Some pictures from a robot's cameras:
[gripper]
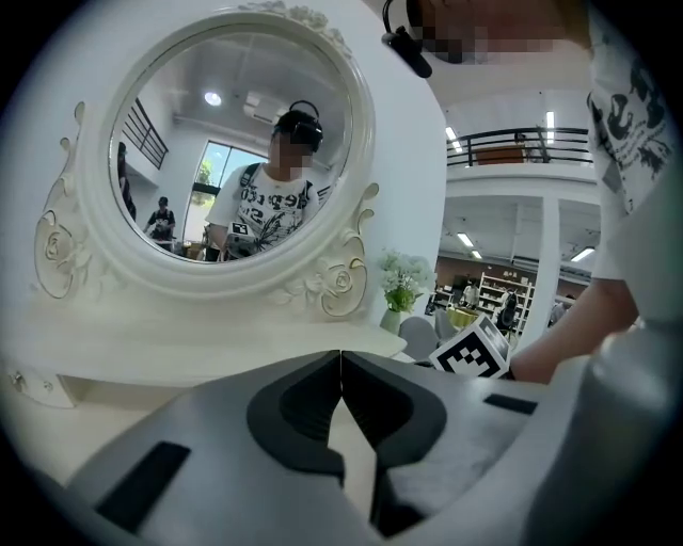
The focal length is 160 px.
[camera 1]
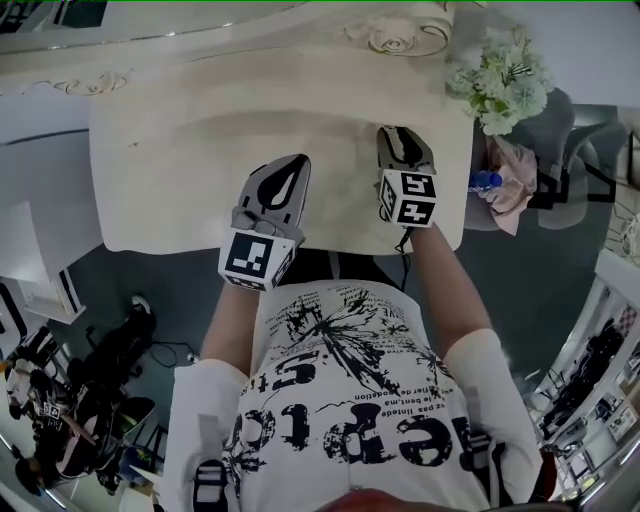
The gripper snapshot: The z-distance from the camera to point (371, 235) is 15.2 in.
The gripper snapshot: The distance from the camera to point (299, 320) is 11.8 in.
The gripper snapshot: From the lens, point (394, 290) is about 14.1 in away.
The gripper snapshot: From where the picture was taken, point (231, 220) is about 8.6 in away.
